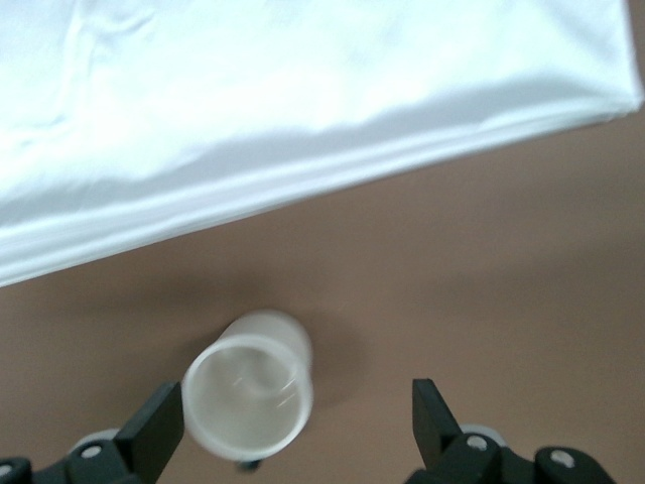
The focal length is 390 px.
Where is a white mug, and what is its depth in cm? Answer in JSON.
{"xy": [249, 392], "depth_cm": 35.3}
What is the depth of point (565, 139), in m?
0.34
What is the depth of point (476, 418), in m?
0.37
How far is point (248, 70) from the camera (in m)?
0.34
